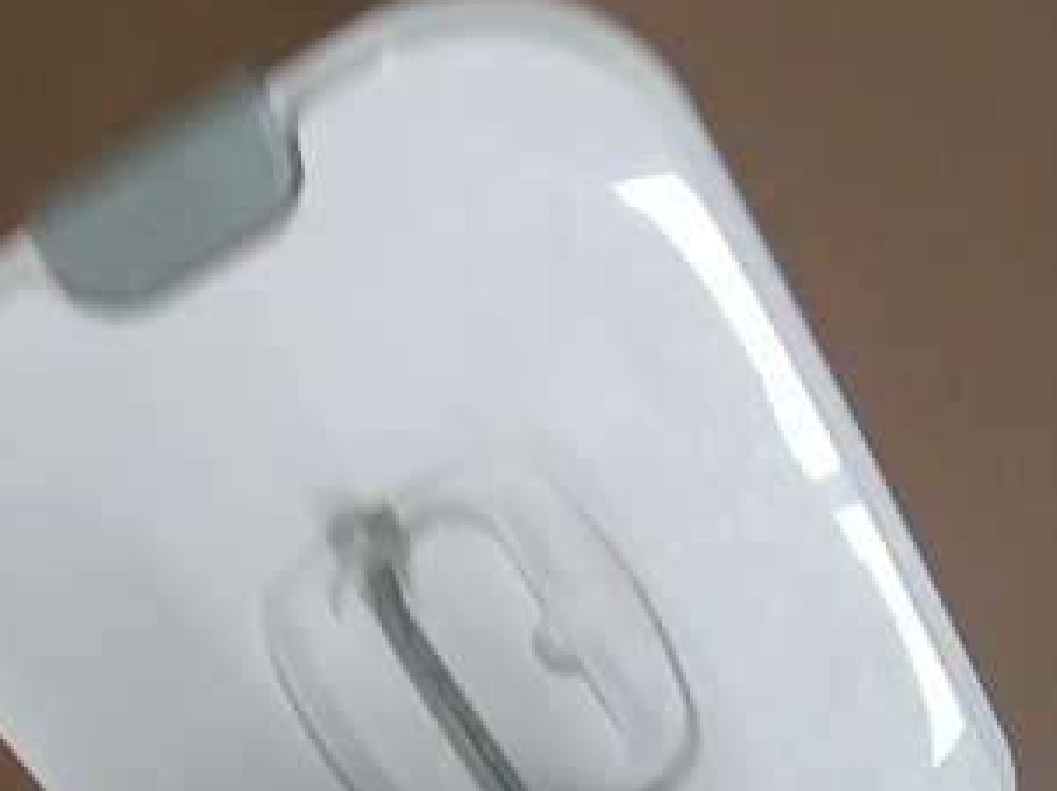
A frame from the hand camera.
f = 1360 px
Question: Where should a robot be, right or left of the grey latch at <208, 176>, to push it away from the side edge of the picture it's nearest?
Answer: left

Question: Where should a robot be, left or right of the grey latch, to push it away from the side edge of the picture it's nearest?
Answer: left

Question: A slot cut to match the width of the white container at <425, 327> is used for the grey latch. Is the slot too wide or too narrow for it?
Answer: too wide

